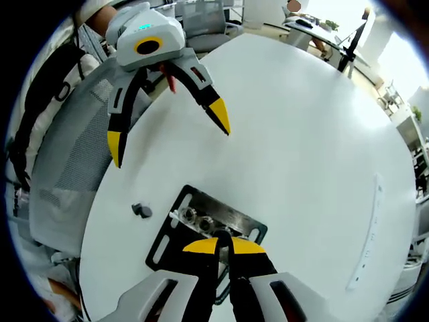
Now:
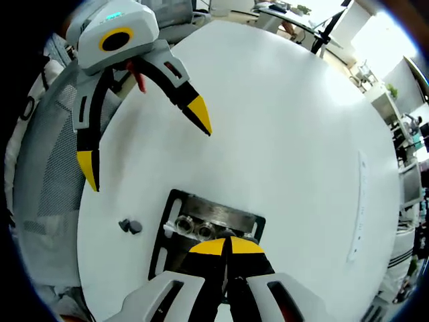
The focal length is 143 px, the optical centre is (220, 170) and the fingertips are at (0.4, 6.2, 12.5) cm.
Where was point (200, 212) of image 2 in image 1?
[206, 207]
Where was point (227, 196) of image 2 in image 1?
[236, 198]
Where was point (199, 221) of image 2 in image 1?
[202, 214]
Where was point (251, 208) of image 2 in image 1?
[257, 213]
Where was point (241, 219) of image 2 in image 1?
[241, 221]
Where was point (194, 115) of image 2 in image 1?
[214, 114]
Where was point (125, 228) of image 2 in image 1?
[137, 211]
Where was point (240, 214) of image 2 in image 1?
[241, 216]
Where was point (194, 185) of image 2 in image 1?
[206, 184]
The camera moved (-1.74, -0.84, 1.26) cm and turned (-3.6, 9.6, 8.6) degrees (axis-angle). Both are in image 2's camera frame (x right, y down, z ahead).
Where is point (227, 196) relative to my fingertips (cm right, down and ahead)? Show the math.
Match in image 1: (236, 198)
Lens distortion: small
With the camera's turn undone = (236, 198) rotated by (3.6, -9.6, -8.6) degrees = (215, 188)
Disparity in x = 215 - 227 = -12 px
Pixels from centre = 215 - 220 = -5 px
Depth = (focal length * move right - pixels from centre * move ahead) / disparity = (143 * (-1.74) - (-5) * 1.26) / (-12) = (-248.82 - (-6.3)) / (-12) = -242.52 / (-12) = 20.2 cm
Right of the camera = (x - centre x) * depth / focal length = (227 - 220) * 20.2 / 143 = 1.0 cm
Down from the camera = (y - centre y) * depth / focal length = (196 - 170) * 20.2 / 143 = 3.7 cm
From the fingertips = (right, down, depth) - fingertips = (1.0, 3.7, 20.2) - (0.4, 6.2, 12.5) = (0.6, -2.5, 7.7) cm
If I closed now, would that point be between the fingertips? no
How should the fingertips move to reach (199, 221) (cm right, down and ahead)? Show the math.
Match in image 1: (202, 214)
Lens distortion: small
With the camera's turn undone = (202, 214) rotated by (3.6, -9.6, -8.6) degrees = (184, 210)
Disparity in x = 184 - 199 = -15 px
Pixels from centre = 184 - 220 = -36 px
Depth = (focal length * move right - pixels from centre * move ahead) / disparity = (143 * (-1.74) - (-36) * 1.26) / (-15) = (-248.82 - (-45.36)) / (-15) = -203.46 / (-15) = 13.6 cm
Right of the camera: about -2.2 cm
Down from the camera: about 5.0 cm
From the fingertips = (right, down, depth) - fingertips = (-2.2, 5.0, 13.6) - (0.4, 6.2, 12.5) = (-2.6, -1.2, 1.1) cm
If I closed now, would that point be between the fingertips? maybe
